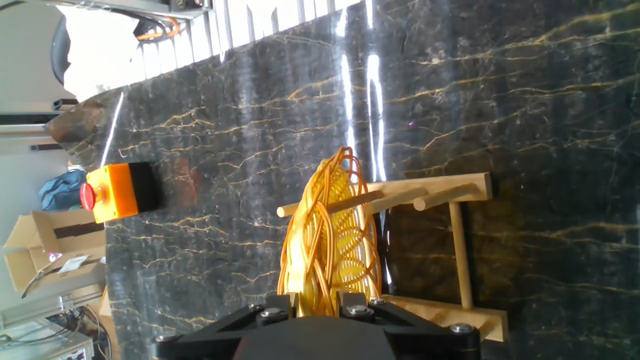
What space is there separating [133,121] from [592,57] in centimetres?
62.4

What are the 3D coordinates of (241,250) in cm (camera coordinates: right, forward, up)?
(-10.5, 58.4, -9.6)

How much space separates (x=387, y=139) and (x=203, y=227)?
0.323 m

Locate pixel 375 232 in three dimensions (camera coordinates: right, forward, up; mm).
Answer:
(51, 439, -55)

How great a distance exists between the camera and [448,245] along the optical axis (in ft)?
1.312

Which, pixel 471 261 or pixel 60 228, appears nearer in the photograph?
pixel 471 261

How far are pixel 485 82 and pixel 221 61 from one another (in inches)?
13.12

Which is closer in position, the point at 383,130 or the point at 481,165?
the point at 481,165

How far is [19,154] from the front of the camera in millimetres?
1771

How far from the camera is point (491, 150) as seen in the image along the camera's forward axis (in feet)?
1.201

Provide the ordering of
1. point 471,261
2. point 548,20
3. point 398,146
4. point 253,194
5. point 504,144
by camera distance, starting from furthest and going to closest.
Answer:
point 253,194
point 398,146
point 471,261
point 504,144
point 548,20

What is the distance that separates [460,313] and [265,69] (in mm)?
329

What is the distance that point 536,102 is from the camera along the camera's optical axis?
1.119 feet

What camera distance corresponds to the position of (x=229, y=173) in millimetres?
580

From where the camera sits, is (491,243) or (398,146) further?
(398,146)

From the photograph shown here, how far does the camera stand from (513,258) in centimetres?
36.6

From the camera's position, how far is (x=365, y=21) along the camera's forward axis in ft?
1.402

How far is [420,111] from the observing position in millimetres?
402

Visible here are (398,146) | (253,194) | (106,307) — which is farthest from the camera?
(106,307)

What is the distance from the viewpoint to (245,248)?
0.578m

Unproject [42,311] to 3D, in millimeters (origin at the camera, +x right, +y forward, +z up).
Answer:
(-1179, 1904, -569)

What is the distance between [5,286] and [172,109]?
1616 millimetres

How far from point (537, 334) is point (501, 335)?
0.090ft
